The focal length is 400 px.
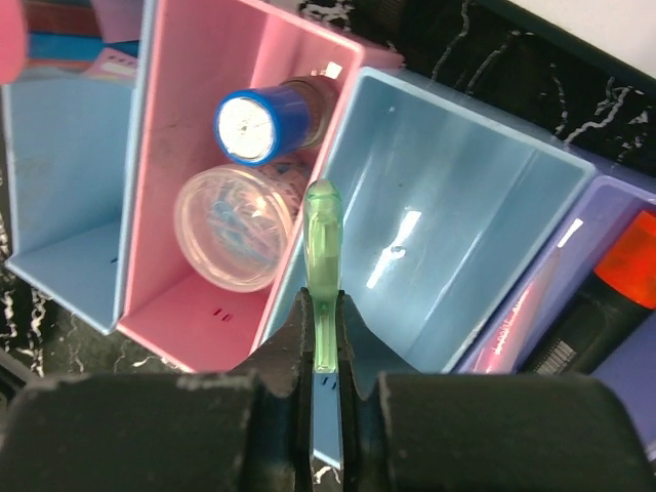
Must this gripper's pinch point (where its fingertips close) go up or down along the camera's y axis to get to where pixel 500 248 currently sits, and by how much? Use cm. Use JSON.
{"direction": "up", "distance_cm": 2.0}

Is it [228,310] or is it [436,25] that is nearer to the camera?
[436,25]

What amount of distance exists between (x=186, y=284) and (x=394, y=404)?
22.4 centimetres

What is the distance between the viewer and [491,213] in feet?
0.623

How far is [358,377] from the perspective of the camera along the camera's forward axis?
75mm

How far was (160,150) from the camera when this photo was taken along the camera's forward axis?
6.59 inches

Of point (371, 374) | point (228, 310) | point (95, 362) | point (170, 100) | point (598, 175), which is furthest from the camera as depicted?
point (95, 362)

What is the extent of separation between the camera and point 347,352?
0.092 meters

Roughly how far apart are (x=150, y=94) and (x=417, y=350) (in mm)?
181

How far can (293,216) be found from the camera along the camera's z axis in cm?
17.1

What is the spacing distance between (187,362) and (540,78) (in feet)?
0.686

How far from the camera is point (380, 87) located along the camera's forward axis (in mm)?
148

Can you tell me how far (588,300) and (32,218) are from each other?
28.3 centimetres

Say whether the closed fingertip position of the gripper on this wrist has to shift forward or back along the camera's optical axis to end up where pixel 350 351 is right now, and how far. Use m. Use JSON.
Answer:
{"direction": "back", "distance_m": 0.057}

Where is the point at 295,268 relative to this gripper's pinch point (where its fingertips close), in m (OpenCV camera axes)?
(-0.013, -0.012, 0.009)

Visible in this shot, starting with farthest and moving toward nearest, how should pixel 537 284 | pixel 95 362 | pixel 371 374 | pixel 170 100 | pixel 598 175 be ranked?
pixel 95 362, pixel 537 284, pixel 170 100, pixel 598 175, pixel 371 374

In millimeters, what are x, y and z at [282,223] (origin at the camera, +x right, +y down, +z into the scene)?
(-21, -11, 169)

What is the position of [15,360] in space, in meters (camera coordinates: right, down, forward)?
(-0.330, 0.115, 0.414)

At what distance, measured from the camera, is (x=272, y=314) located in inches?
6.69

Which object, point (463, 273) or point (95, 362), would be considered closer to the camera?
point (463, 273)

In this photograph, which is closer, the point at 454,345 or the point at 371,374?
the point at 371,374

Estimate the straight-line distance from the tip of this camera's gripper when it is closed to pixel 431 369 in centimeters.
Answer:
6.1

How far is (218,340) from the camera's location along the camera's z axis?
22.0 cm

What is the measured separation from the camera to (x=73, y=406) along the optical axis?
0.032 metres

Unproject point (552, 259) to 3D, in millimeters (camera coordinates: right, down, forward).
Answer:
(98, 4, 177)

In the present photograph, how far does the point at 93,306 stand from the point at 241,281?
8.7cm

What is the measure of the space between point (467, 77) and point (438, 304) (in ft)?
0.372
